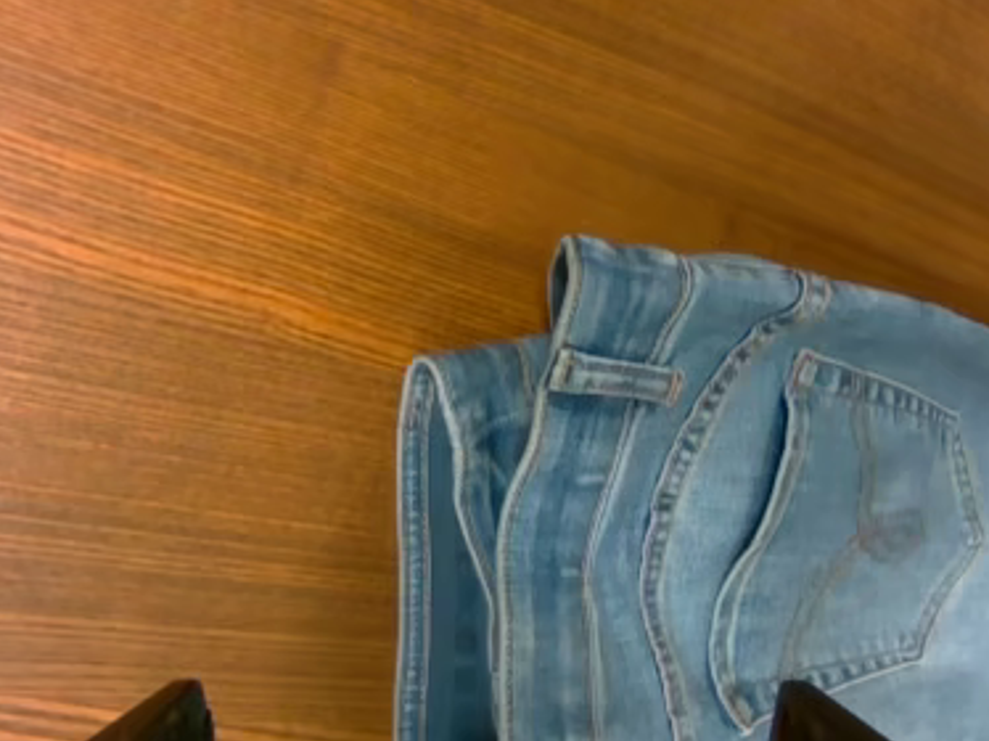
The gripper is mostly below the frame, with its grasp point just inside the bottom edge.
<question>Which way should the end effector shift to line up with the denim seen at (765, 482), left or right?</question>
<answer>Right</answer>
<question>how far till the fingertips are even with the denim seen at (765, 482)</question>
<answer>21.0 cm</answer>
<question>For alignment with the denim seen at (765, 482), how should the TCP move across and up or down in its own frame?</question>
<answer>10.0 cm right, 9.1 cm down</answer>
